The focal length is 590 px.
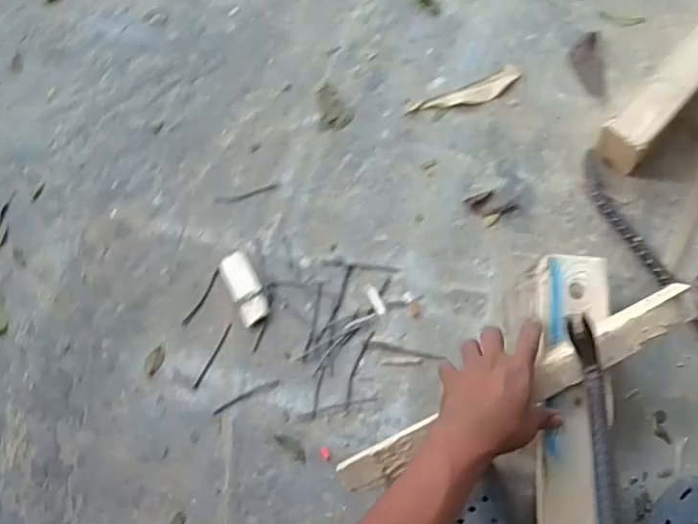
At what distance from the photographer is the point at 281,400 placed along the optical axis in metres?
0.702

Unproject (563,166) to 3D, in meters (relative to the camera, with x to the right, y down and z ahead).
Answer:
(0.272, -0.128, 0.726)

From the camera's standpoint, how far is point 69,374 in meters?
0.764

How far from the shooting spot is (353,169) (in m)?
0.779

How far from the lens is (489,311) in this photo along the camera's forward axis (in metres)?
0.683

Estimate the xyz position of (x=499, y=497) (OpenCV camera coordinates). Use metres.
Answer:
(0.156, 0.256, 0.594)

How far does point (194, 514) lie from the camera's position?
677 millimetres

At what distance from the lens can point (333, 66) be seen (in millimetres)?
833

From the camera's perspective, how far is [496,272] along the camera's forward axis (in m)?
0.698

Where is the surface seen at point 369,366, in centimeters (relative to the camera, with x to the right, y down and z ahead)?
(2.3, 12.2, 69.1)

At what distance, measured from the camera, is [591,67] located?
2.467ft

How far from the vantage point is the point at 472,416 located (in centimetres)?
48.3
